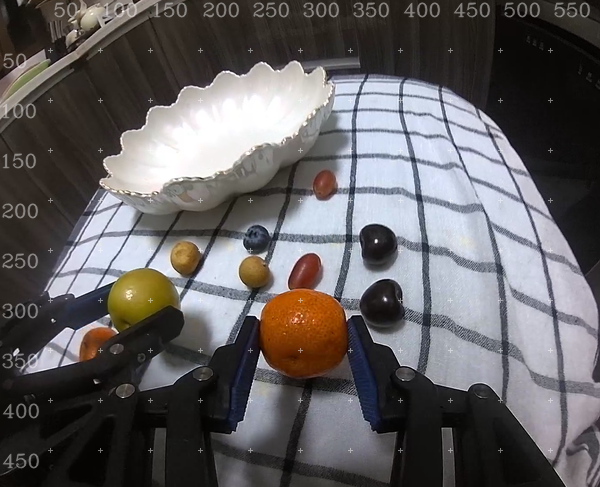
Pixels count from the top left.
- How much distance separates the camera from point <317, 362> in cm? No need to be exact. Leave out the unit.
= 11
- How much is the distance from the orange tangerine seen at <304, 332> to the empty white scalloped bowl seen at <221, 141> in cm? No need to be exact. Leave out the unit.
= 30
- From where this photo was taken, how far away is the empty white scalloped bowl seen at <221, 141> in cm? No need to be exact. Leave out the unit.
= 33
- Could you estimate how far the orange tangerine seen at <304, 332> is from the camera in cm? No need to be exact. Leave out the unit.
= 11
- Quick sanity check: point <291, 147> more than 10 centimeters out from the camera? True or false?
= true
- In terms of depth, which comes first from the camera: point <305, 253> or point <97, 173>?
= point <305, 253>
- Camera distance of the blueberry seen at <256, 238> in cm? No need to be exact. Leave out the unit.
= 21
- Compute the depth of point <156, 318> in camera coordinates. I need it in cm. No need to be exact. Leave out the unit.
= 12
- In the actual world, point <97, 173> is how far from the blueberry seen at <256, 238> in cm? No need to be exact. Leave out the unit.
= 100
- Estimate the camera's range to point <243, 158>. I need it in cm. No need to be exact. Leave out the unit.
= 18
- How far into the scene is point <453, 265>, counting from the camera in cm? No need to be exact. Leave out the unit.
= 16
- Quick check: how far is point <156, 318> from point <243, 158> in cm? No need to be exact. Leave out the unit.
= 12
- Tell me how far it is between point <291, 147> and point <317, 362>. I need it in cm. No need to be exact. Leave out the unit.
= 16
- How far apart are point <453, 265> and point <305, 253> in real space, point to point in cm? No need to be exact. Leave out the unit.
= 11
